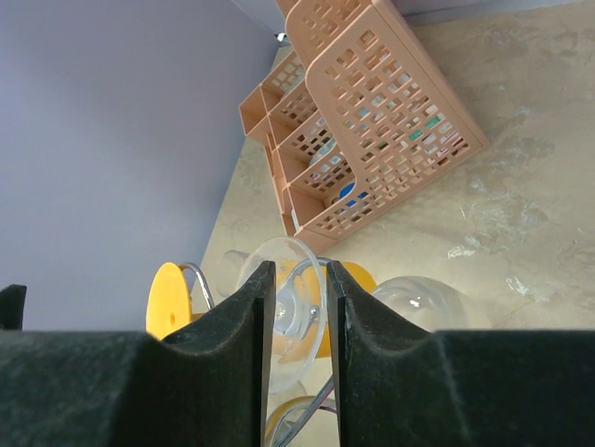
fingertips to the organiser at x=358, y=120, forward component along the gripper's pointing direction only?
0.232 m
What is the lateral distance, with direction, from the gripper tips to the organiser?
right 0.056 m
